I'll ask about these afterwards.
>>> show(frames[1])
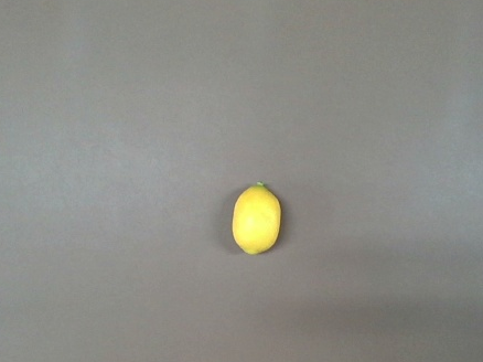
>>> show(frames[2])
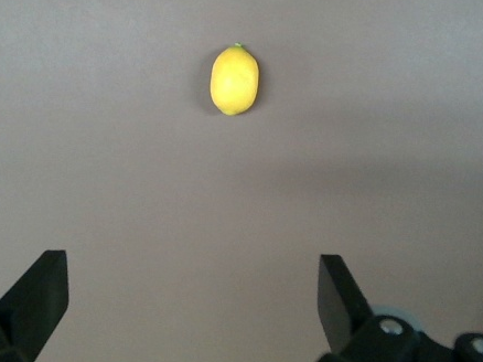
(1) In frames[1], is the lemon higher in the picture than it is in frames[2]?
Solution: no
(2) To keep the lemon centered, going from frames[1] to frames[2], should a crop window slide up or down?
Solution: up
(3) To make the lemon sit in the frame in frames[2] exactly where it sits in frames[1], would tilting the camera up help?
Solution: yes
